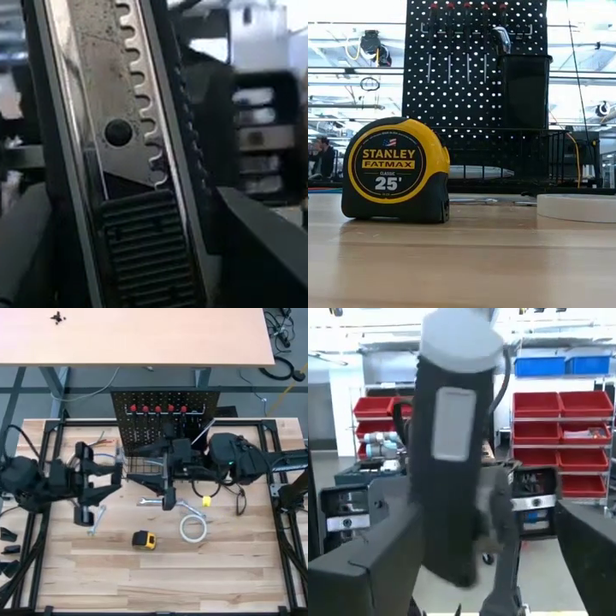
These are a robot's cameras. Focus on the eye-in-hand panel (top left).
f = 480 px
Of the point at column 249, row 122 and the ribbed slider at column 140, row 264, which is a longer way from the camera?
the point at column 249, row 122

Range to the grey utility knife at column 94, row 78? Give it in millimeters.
94 millimeters

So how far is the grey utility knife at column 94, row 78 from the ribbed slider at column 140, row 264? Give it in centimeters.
3.7 centimeters

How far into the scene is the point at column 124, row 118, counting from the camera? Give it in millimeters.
94 millimeters

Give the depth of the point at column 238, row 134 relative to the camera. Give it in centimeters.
19.7 centimeters

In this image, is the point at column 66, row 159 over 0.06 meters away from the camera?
yes

